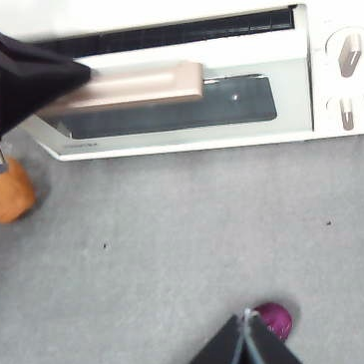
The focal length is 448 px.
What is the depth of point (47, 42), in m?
0.355
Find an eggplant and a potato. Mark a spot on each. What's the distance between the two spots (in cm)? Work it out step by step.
Eggplant: pixel (274, 318), depth ~ 39.9 cm
Potato: pixel (0, 191), depth ~ 49.5 cm
Offset across the image ~ 31.9 cm
Depth offset = 49.5 - 39.9 = 9.6 cm
Distance = sqrt(offset across the image**2 + depth offset**2) = sqrt(31.9**2 + 9.6**2) = 33.3 cm
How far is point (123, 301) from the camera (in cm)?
47.2
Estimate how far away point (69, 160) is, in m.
0.551
